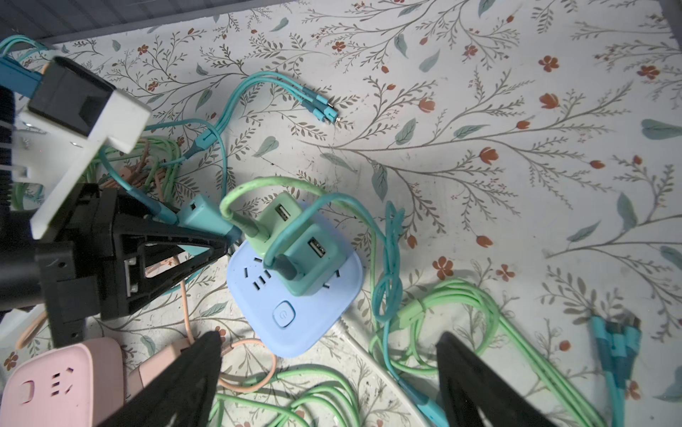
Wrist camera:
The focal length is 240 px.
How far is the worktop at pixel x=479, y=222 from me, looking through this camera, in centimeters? 20.4 cm
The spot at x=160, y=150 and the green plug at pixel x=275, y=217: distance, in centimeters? 23.2 cm
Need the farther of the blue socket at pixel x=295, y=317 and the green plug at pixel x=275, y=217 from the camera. The blue socket
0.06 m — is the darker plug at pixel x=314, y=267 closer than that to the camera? No
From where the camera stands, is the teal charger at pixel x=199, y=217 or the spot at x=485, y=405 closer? The spot at x=485, y=405
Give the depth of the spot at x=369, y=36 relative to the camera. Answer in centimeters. 28.1 cm
